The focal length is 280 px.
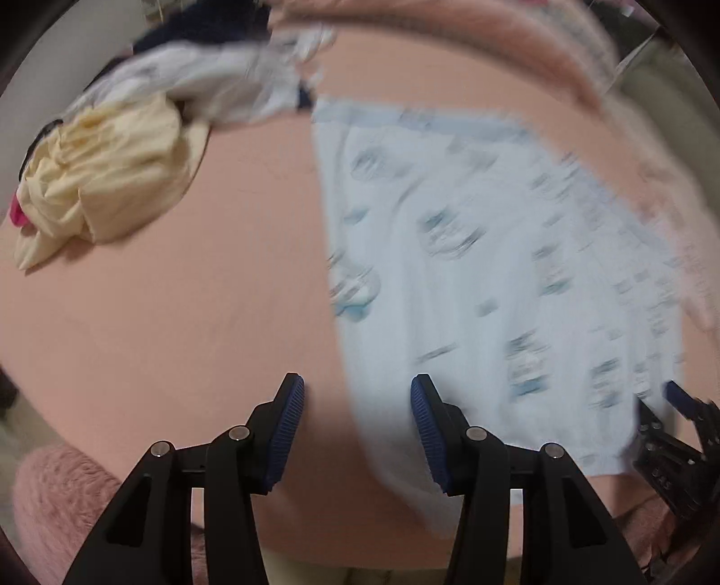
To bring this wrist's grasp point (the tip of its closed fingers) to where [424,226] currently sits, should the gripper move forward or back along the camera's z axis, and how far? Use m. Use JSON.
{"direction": "forward", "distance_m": 0.033}

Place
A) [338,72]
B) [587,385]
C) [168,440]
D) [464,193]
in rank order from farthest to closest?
[338,72], [464,193], [587,385], [168,440]

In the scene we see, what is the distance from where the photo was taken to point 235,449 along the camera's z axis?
6.5 centimetres

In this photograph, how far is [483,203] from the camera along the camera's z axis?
0.578 feet

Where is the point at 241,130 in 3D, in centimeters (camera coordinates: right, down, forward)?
(-10.2, -15.8, 19.5)

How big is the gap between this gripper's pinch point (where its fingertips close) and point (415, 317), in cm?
4.5

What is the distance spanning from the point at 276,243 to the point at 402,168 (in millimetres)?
106

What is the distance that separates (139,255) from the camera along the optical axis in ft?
0.483

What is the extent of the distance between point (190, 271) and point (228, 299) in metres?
0.036

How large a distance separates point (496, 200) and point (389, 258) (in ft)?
0.347

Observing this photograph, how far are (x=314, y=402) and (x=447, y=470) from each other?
74 millimetres

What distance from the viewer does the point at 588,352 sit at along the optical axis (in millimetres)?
141

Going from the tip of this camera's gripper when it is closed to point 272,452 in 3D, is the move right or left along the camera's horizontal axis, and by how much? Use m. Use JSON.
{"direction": "left", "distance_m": 0.024}

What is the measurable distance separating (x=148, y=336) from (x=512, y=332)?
0.699 feet

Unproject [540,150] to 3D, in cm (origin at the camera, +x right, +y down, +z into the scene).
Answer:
(20.4, -17.5, 22.0)

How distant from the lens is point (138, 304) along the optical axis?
13.5 centimetres

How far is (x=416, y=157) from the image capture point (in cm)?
18.8

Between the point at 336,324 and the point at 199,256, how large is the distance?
9.5cm

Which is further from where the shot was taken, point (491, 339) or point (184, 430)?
point (491, 339)

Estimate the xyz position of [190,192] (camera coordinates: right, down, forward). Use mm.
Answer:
(-123, -86, 167)

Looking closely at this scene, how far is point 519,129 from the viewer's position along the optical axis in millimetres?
231

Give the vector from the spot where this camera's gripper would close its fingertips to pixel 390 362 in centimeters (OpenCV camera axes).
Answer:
(1.7, -0.9, 0.3)

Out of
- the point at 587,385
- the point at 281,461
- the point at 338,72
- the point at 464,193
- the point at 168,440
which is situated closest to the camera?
the point at 281,461

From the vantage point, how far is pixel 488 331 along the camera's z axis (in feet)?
0.465

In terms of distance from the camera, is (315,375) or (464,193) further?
(464,193)

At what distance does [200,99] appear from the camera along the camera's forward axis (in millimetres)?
162

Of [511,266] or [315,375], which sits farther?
[511,266]
